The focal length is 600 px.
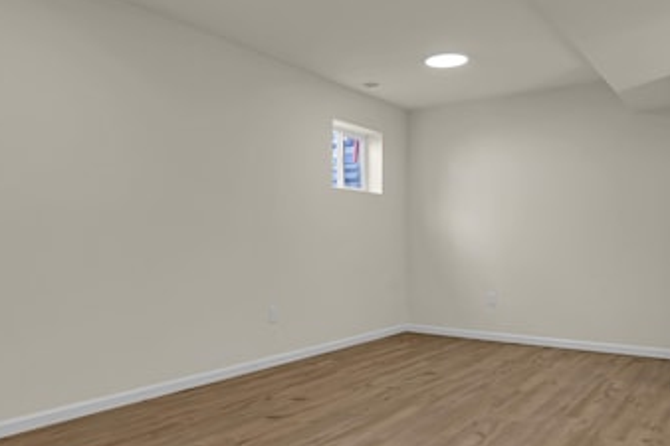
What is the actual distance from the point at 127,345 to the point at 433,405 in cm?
197

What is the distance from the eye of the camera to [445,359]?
17.1 ft

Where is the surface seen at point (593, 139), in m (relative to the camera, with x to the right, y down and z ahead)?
(2.43, -0.78, 5.72)

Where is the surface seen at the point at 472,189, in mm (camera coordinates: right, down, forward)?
(1454, -353, 6402)

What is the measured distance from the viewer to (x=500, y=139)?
623cm

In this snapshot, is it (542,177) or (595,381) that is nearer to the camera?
(595,381)

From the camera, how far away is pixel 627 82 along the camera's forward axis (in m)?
4.66

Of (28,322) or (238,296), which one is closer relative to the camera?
(28,322)

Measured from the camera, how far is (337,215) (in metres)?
5.73

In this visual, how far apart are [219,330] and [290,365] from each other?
829mm

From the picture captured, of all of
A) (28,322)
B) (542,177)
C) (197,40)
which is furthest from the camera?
(542,177)

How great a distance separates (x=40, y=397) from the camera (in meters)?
3.27

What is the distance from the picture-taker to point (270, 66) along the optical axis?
16.3ft

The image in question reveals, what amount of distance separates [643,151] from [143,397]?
185 inches

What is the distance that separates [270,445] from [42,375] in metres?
1.35

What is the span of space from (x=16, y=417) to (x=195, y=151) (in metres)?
2.03

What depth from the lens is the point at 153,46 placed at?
3970 millimetres

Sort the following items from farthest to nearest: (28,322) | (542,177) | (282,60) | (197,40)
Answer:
(542,177) > (282,60) > (197,40) > (28,322)

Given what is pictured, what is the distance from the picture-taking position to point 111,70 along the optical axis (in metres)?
3.71

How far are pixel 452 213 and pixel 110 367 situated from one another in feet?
13.3

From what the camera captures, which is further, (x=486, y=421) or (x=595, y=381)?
(x=595, y=381)

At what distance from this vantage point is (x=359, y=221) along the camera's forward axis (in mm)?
6049

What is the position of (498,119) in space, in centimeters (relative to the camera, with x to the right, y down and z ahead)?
(168, -106, 624)
